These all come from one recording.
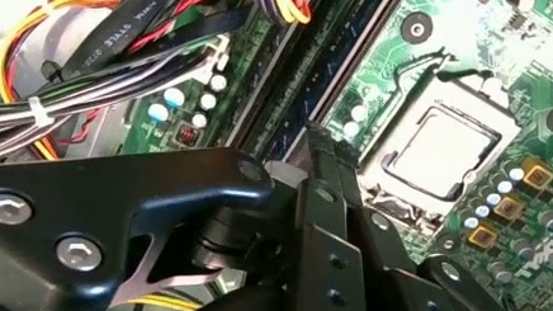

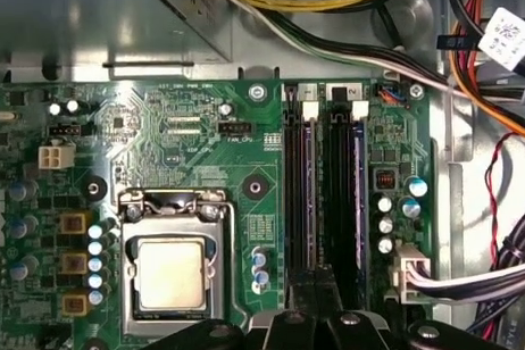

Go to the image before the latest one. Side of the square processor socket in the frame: right.
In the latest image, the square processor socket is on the left.
